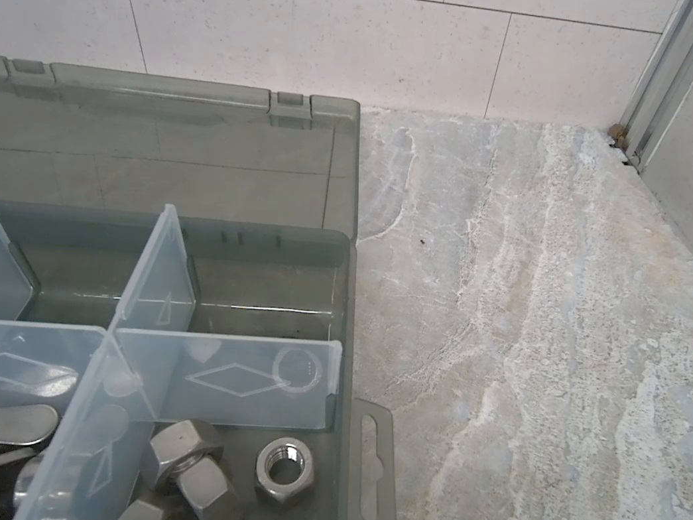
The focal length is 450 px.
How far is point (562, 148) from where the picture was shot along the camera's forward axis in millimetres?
383

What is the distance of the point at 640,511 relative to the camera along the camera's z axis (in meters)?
0.166

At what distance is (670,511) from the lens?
0.544 feet

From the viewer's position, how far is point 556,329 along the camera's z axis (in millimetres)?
235

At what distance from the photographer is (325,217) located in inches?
11.40

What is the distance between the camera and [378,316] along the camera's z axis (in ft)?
0.776

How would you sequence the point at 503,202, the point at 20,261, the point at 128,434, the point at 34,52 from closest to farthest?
the point at 128,434
the point at 20,261
the point at 503,202
the point at 34,52

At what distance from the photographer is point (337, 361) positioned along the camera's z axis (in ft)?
0.503

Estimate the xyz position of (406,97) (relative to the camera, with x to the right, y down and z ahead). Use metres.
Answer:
(0.059, -0.140, 0.433)

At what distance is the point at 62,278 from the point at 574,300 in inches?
10.62

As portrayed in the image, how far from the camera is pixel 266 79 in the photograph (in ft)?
1.398

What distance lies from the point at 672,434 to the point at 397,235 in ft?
0.592

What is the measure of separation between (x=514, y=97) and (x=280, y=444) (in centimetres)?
38.3

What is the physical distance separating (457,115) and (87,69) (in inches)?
11.87

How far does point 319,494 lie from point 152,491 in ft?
0.187

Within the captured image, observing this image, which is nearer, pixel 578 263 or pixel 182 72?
pixel 578 263

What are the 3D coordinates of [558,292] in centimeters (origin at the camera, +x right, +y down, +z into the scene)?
(12.8, 2.0, 25.6)

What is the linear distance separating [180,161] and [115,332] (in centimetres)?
20.0

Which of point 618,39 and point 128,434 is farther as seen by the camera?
point 618,39

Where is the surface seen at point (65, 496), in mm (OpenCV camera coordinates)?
(-75, 60, 124)

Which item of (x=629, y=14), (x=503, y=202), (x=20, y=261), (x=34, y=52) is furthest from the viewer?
(x=34, y=52)

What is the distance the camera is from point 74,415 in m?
0.127

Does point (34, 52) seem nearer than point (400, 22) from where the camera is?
No
